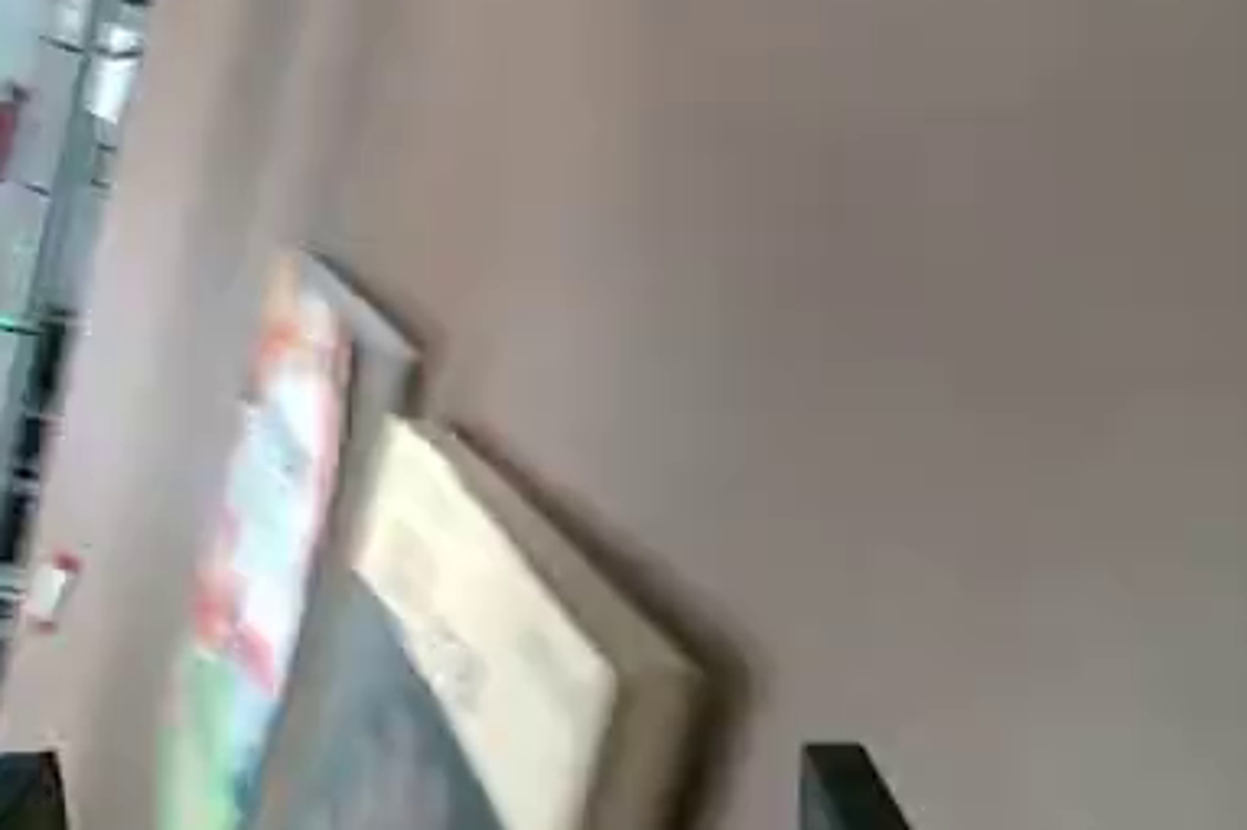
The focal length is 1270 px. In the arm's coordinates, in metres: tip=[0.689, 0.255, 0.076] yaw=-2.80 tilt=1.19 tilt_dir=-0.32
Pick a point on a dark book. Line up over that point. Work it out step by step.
Dark book: at (503, 714)
Where the gripper would land: (916, 790)
Gap right in the image: about -0.111 m
Gap up in the image: about 0.030 m
Image right, in the arm's axes = (cos(yaw), sin(yaw)) = (cos(-2.80), sin(-2.80)) = (-0.942, -0.335)
Image up, in the arm's axes = (-sin(yaw), cos(yaw)) = (0.335, -0.942)
Move = gap right * image right + gap up * image up = -0.111 * (-0.942, -0.335) + 0.030 * (0.335, -0.942) = (0.115, 0.009) m
Goal = tip + move = (0.689, 0.255) + (0.115, 0.009) = (0.804, 0.264) m
Distance to move = sqrt(0.115^2 + 0.009^2) = 0.115 m
Lined up before the move (within 0.02 m)? 0.115 >= 0.02, so no
